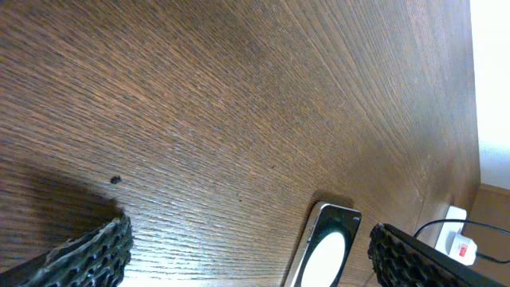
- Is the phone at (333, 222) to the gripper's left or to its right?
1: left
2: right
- 2
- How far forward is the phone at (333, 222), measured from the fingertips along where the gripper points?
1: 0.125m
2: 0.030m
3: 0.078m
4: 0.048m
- 3
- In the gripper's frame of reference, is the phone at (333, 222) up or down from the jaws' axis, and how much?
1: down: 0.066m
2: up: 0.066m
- 1
